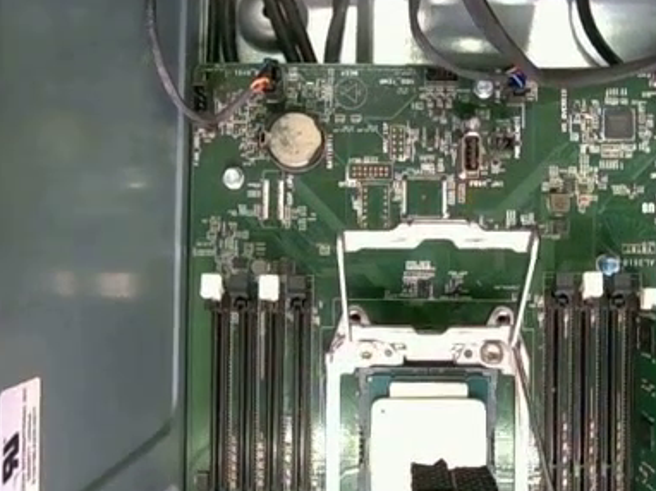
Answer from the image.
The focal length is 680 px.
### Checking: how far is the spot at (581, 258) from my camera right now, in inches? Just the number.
9.8

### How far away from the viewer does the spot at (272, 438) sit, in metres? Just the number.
0.258

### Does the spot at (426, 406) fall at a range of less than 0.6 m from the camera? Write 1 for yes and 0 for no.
1

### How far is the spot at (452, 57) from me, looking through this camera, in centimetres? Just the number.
26.6

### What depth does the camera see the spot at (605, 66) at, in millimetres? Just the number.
260

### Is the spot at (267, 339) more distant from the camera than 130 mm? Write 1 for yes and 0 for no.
1

